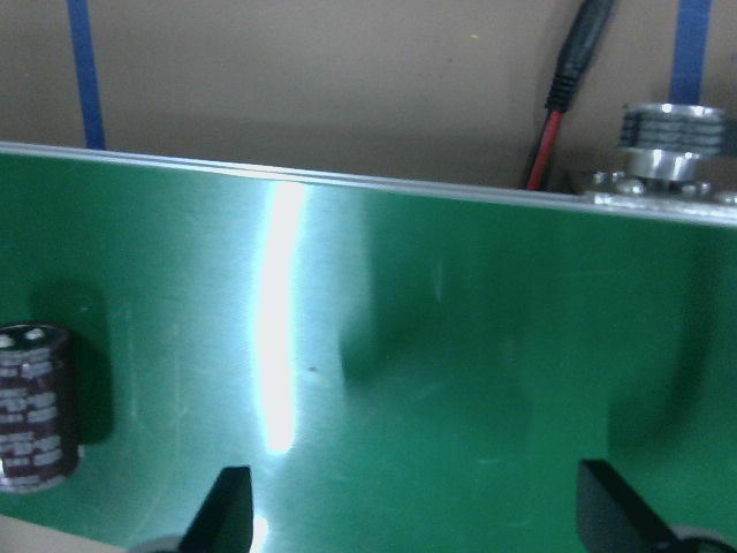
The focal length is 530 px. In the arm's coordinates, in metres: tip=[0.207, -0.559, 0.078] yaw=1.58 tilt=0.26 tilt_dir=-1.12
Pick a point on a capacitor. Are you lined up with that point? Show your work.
Capacitor: at (39, 432)
Spot straight below the gripper: (415, 461)
Offset right in the image ≈ -0.124 m
Offset up in the image ≈ 0.005 m
Image right, in the arm's axes = (cos(yaw), sin(yaw)) = (cos(1.58), sin(1.58)) = (-0.009, 1.000)
Image up, in the arm's axes = (-sin(yaw), cos(yaw)) = (-1.000, -0.009)
Move = offset right * image right + offset up * image up = -0.124 * (-0.009, 1.000) + 0.005 * (-1.000, -0.009) = (-0.004, -0.124) m
Target = tip + move = (0.207, -0.559) + (-0.004, -0.124) = (0.203, -0.683) m
Distance to move = sqrt((-0.004)^2 + (-0.124)^2) = 0.124 m
Lined up (within 0.02 m)? 0.124 >= 0.02, so no
